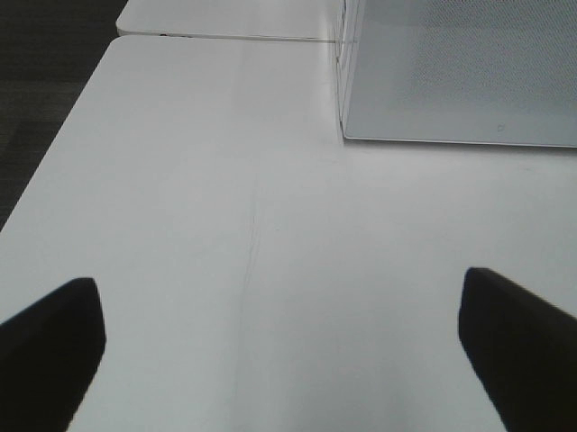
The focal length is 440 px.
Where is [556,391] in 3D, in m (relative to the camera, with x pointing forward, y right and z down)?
(0.084, 0.051, 0.037)

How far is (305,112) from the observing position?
1.983 feet

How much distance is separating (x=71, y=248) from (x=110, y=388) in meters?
0.157

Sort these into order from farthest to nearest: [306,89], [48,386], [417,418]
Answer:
1. [306,89]
2. [417,418]
3. [48,386]

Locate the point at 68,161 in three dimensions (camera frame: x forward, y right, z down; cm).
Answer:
(53.8, -26.3, -4.2)

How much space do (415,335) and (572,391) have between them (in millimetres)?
324

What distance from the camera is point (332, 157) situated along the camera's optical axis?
54.3 centimetres

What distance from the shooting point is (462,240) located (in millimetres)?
450

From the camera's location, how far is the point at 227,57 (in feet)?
2.299

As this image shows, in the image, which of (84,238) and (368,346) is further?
(84,238)

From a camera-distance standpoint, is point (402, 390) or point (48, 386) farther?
point (402, 390)

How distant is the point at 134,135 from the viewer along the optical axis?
1.877 ft

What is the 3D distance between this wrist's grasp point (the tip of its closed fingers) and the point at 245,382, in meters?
0.268

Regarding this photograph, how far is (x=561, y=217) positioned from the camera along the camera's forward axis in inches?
18.64

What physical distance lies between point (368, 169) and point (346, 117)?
2.63 inches

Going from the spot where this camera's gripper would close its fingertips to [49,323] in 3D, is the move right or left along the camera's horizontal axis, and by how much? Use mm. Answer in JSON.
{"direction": "left", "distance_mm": 50}

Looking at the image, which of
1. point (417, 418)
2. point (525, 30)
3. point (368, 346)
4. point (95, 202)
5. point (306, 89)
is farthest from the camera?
point (306, 89)

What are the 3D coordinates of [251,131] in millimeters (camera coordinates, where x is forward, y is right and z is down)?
(577, -45, -84)

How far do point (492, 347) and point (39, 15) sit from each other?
128.85 inches

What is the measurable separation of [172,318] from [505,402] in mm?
337

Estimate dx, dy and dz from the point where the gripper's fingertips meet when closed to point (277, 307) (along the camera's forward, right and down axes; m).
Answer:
(0.284, -0.009, 0.069)

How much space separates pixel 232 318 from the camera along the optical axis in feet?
1.306

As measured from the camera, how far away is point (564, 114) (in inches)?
19.57

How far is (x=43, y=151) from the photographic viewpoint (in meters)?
1.885

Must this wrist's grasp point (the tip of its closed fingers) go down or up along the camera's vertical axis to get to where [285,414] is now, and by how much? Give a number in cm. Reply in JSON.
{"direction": "down", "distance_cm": 13.5}

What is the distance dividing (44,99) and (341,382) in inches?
87.74

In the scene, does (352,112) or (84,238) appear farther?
(352,112)
